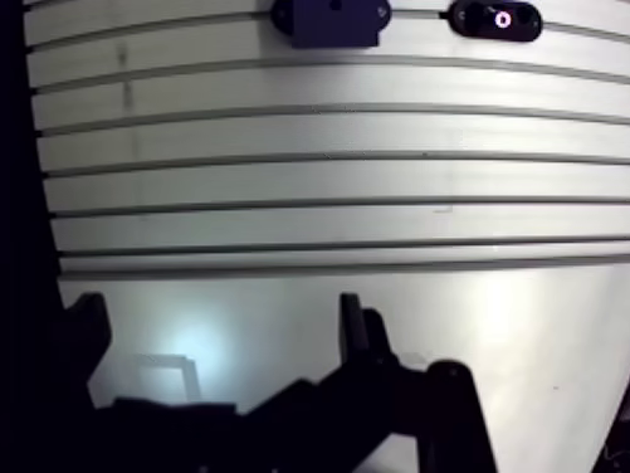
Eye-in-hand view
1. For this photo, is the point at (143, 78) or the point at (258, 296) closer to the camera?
point at (143, 78)
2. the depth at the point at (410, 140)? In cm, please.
49.3
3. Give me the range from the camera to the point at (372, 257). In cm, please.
54.0
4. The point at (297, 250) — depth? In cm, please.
53.8
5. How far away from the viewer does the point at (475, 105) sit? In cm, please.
48.0
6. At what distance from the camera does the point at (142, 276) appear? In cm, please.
53.7
